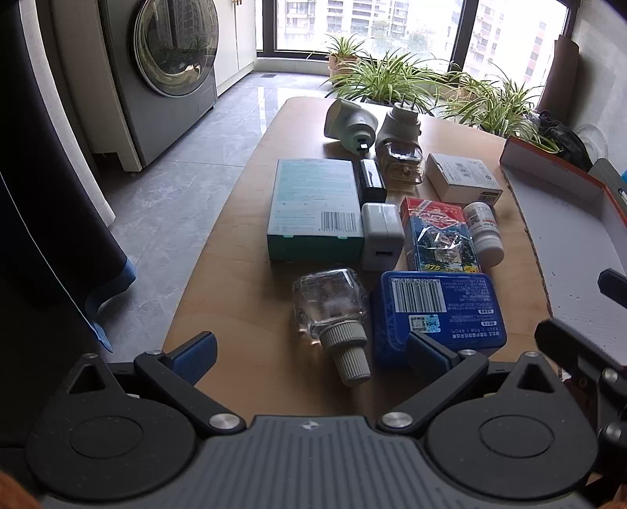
pixel 415,407 vs pixel 203,73, which is further away
Answer:
Pixel 203,73.
How far is pixel 297,241 located from pixel 549,144?
Answer:
~1413 millimeters.
Depth estimate for pixel 243,282, please.
Answer:
~212 millimeters.
Of pixel 297,241 and pixel 204,155, which one is farther from the camera?
Answer:
Pixel 204,155.
camera to pixel 178,67 distance pls
Answer:
~778 millimeters.
depth of pixel 549,144
Answer:
~911 millimeters.
Find the real distance, not the image one, between pixel 204,155 and pixel 178,67.
Answer:
~364 millimeters.
Please compute the straight-line distance between pixel 203,73 and pixel 415,407.
Answer:
~1232 millimeters.
